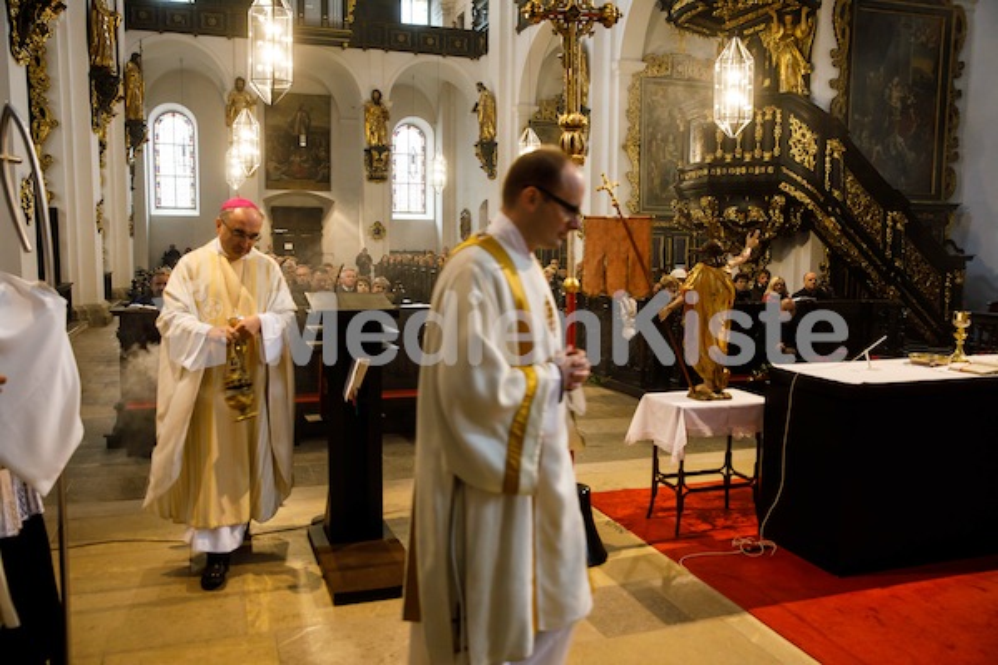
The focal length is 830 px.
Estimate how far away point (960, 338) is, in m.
5.05
